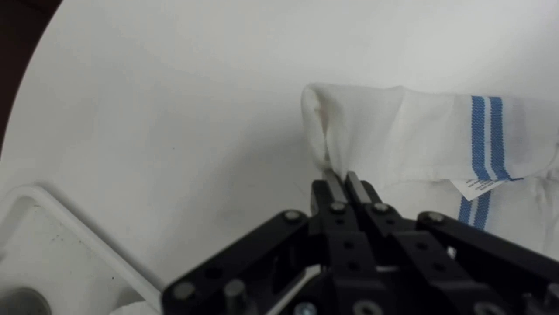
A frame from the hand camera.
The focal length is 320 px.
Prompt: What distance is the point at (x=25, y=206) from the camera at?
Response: Approximately 361 mm.

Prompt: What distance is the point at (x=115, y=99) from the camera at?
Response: Approximately 364 mm.

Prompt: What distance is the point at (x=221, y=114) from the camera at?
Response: Approximately 348 mm.

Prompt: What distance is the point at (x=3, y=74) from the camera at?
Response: Approximately 839 mm.

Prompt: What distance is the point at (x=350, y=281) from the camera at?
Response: Approximately 82 mm.

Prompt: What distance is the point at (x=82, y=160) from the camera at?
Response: Approximately 367 mm.

